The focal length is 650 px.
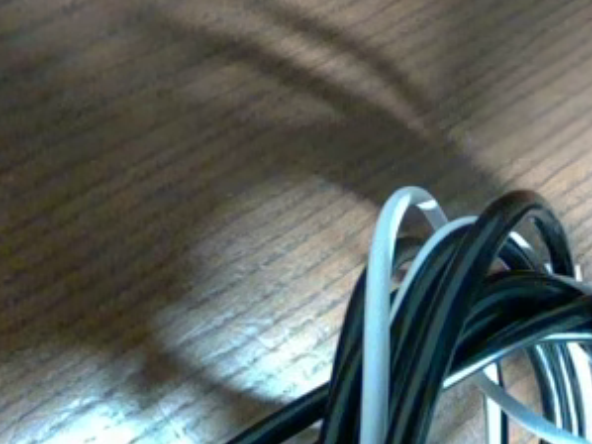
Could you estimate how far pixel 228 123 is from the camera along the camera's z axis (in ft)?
0.42

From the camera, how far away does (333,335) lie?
0.14 meters

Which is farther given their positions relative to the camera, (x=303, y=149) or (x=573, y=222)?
(x=573, y=222)

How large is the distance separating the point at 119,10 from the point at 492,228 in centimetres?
7.5

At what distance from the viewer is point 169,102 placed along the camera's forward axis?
0.402ft

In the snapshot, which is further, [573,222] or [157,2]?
[573,222]

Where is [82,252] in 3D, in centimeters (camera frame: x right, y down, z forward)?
(-3.8, 0.6, 11.9)

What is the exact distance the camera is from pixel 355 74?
0.449ft

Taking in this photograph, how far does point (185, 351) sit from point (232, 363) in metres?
0.01

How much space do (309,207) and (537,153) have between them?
63mm

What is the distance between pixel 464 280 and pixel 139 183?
0.06m

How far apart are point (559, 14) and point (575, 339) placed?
0.295ft

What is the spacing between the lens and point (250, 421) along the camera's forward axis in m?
0.13

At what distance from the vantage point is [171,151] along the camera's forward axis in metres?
0.12

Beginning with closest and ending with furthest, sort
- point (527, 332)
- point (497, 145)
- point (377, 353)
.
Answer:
point (377, 353), point (527, 332), point (497, 145)

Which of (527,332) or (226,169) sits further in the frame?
(226,169)

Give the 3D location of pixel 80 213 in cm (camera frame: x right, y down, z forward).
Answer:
(-3.8, -0.1, 11.8)

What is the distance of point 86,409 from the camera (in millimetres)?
121

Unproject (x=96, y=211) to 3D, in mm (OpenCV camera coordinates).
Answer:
(-36, -2, 119)

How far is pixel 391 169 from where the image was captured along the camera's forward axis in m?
0.14

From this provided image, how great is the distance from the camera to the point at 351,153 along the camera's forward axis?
0.453 ft

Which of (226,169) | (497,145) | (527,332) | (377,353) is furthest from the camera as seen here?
(497,145)
